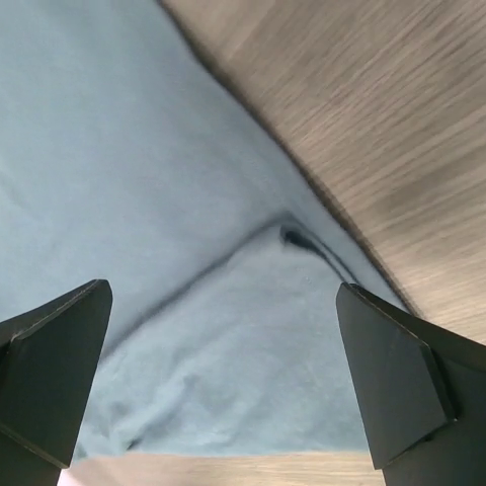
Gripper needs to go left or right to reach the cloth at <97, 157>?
Left
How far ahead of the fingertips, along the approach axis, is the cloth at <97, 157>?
About 9.9 cm
